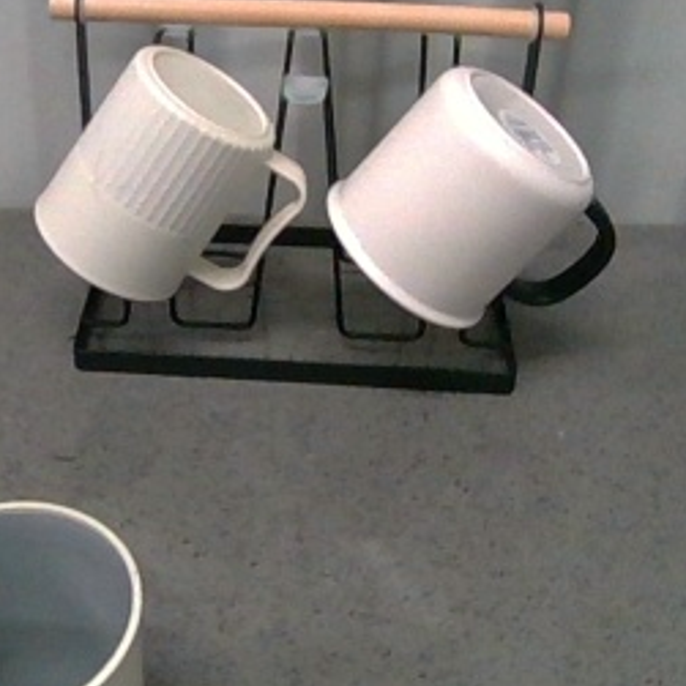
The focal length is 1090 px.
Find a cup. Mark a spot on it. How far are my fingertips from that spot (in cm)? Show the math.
Where the fingertips would meet: at (303, 470), depth ≈ 10.0 cm
Cup: at (170, 151), depth ≈ 48.0 cm
Ahead = object depth − fingertip depth = 48.0 − 10.0 = 38.0 cm
Right of the fingertips ≈ -2.9 cm
Down from the fingertips ≈ -5.5 cm
Total distance = √(ahead² + right² + down²) = √(38.0² + (-2.9)² + (-5.5)²) = 38.5 cm
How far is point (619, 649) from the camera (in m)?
0.415
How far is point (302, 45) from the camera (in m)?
0.562
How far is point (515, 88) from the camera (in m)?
0.514
